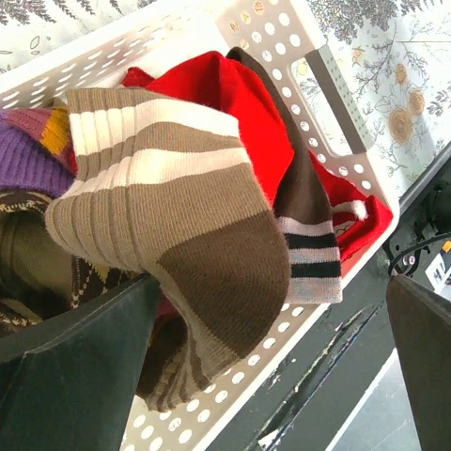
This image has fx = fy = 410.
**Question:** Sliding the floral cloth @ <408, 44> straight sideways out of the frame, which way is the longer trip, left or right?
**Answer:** left

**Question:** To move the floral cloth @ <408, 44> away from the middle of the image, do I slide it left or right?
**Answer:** right

